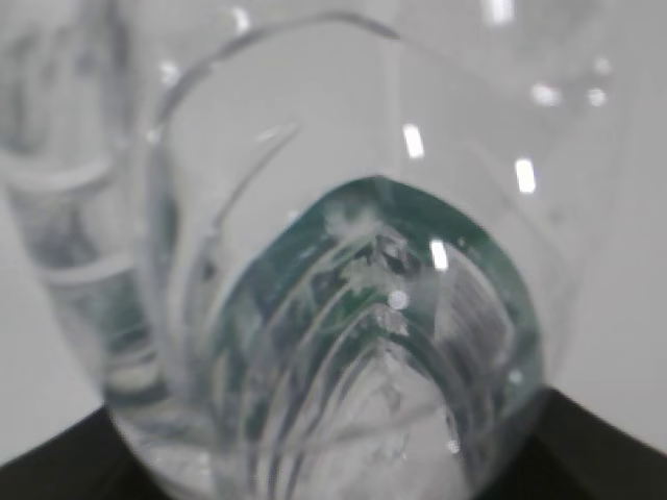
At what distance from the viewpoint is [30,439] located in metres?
0.327

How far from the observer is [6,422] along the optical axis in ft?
1.059

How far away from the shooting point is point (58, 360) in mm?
336

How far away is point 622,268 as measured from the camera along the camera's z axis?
23.3cm

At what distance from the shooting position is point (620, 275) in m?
0.233
